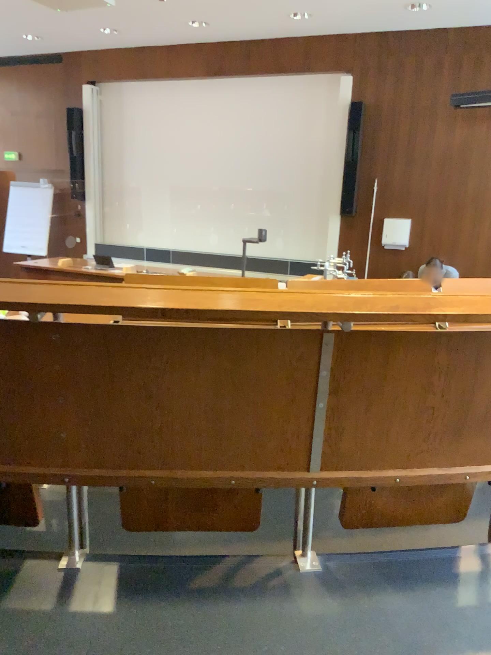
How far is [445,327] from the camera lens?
48.7 inches

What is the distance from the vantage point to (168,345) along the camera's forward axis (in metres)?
1.33

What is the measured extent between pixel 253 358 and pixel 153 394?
267mm

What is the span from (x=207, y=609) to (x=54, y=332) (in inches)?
30.4

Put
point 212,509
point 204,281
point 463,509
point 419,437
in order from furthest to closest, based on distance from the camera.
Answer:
point 463,509
point 212,509
point 419,437
point 204,281

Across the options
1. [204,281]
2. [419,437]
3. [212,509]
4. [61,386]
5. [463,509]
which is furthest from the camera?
[463,509]

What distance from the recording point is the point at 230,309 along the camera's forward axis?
118 cm

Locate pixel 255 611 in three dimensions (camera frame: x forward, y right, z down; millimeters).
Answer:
(1345, 28, 716)

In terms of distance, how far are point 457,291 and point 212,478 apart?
782mm

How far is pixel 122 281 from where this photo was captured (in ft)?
3.94

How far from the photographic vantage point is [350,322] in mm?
1222

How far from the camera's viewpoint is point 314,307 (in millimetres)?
1202

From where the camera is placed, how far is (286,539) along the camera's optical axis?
1.95 meters

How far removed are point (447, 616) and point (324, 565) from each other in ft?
1.07

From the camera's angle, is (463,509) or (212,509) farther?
(463,509)

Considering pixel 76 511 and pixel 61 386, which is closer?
pixel 61 386

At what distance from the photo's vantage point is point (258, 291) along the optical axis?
1231 mm

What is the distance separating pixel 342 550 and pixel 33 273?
1225 millimetres

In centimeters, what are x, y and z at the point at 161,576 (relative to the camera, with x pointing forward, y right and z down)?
(146, -22, 68)

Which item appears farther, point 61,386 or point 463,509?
point 463,509

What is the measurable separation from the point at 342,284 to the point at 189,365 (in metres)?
0.42

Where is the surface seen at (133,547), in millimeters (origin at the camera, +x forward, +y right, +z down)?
(1747, -356, 726)

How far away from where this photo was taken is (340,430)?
1438 millimetres
